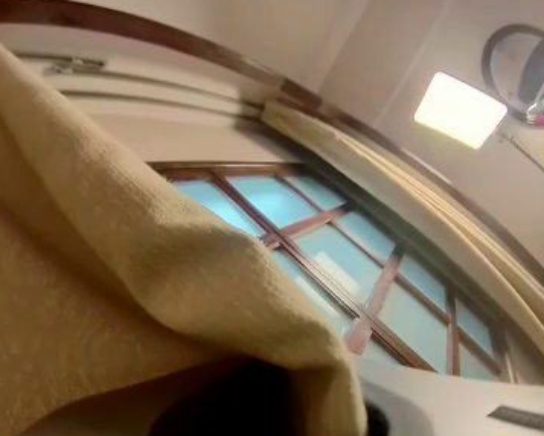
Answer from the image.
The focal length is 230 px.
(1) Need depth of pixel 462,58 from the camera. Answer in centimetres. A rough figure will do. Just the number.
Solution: 118
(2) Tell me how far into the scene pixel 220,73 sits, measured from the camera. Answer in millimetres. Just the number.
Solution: 859
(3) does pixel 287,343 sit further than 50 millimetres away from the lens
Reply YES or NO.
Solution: YES
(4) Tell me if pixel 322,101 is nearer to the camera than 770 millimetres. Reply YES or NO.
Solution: NO
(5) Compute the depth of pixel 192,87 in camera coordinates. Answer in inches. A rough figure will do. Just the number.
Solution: 32
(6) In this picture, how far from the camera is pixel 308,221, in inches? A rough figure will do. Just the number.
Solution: 26
